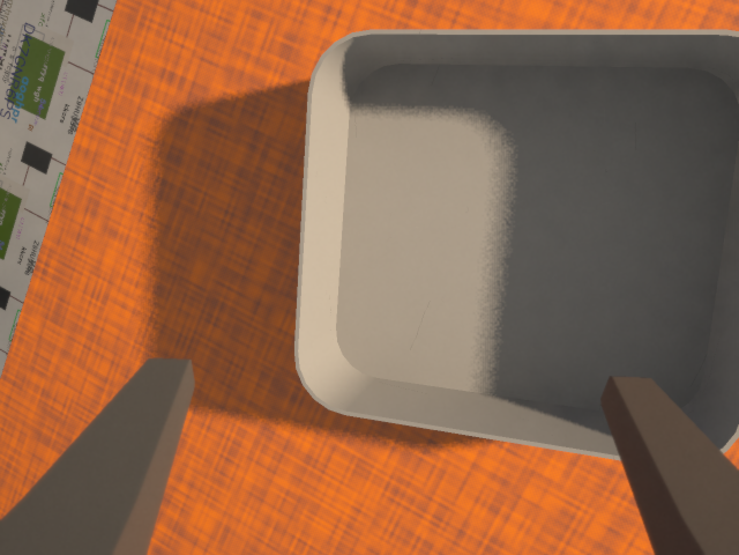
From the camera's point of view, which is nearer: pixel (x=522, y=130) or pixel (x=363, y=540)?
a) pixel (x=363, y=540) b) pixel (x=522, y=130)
b)
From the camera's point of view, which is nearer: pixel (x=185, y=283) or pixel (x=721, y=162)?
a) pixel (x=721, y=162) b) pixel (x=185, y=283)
a)
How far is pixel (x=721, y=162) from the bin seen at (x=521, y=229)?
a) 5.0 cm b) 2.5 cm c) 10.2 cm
c)
